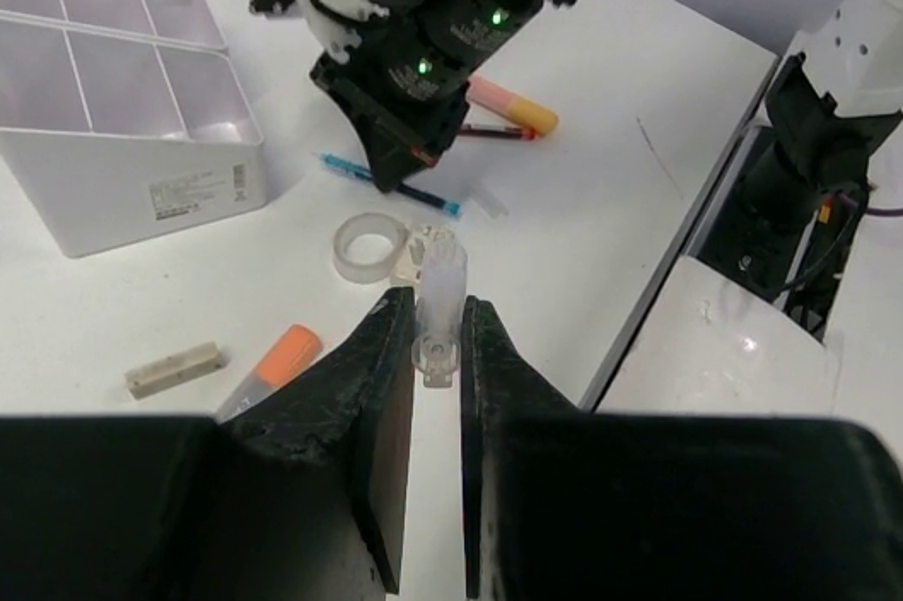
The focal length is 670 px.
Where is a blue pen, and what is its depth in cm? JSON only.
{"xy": [332, 161], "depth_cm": 53.2}
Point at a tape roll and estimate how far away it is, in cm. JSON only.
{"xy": [366, 224], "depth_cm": 49.7}
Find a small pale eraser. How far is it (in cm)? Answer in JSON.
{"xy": [176, 369], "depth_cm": 40.5}
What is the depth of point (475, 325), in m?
0.121
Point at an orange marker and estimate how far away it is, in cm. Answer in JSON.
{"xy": [297, 349], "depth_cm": 42.8}
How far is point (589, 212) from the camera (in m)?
0.559
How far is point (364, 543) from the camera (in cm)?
7.9
